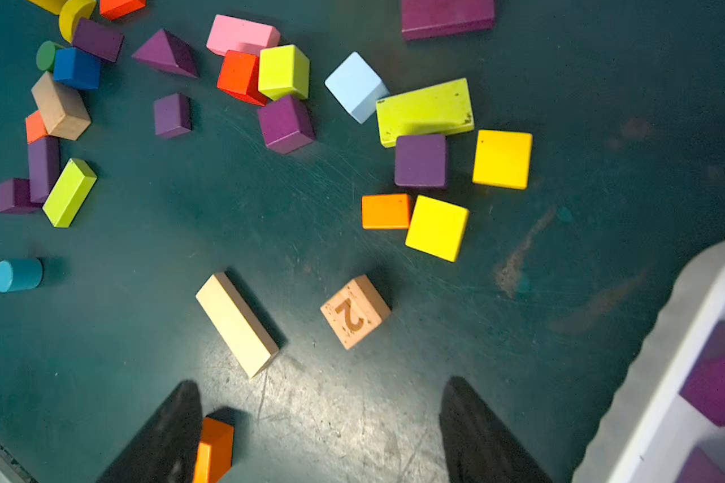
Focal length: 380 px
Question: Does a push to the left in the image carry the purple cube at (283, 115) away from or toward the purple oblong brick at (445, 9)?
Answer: away from

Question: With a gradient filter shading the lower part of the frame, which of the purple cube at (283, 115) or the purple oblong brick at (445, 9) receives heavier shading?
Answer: the purple cube

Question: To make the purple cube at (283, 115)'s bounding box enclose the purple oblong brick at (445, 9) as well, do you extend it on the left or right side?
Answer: right

